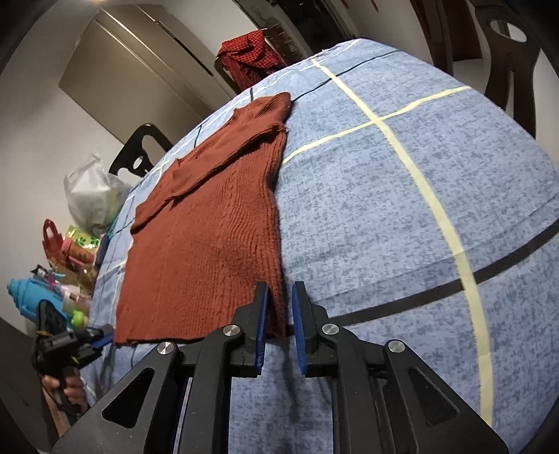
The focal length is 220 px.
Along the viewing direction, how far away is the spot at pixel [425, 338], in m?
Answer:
Somewhere near 0.075m.
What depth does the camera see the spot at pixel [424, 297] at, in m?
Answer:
Roughly 0.084m.
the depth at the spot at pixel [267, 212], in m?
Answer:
0.170m or so.
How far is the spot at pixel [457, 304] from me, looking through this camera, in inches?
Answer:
Roughly 2.8in from the viewpoint.
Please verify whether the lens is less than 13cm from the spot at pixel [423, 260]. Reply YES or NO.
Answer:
YES
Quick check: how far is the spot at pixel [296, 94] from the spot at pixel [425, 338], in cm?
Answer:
33.1cm
